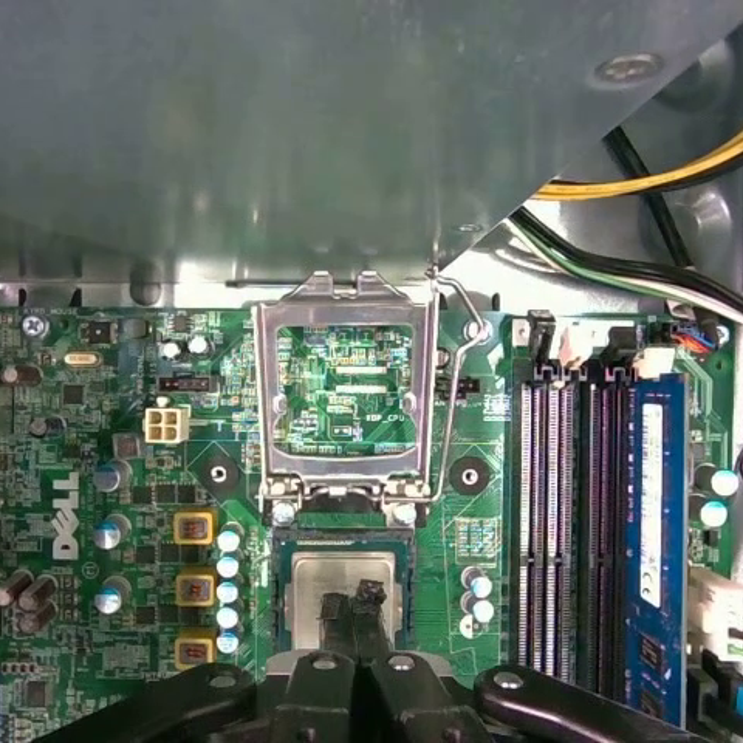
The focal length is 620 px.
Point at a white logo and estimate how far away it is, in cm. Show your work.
Location: (65, 522)
Opposite edges: (65, 480), (65, 559)
Apparent span = 559 - 480 = 79 px
Actual span ≈ 2.4 cm
Distance from the camera = focal length × actual span / apparent span = 620 × 2.4 / 79 = 18.8 cm
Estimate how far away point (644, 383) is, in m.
0.168
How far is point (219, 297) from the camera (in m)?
0.189
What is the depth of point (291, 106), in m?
0.065
